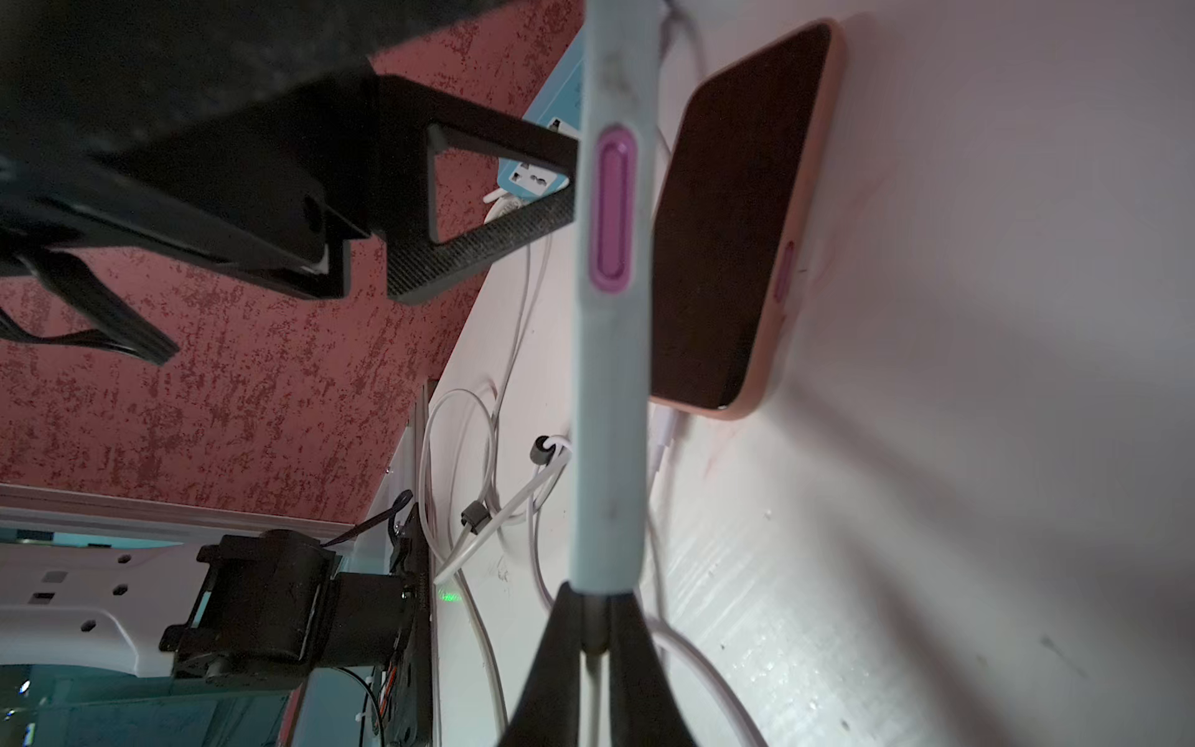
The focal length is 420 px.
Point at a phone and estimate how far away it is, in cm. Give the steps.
Position in the image: (744, 164)
Opposite edges: (684, 410), (773, 44)
Size in pixels = √((773 − 684)² + (410 − 44)²) = 377 px
True size ≈ 14.9 cm
Distance from the camera = focal length × true size ÷ size in pixels = 420 × 14.9 ÷ 377 = 16.6 cm
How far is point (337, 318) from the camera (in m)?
0.54
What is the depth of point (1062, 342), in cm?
9.0
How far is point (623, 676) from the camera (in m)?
0.07
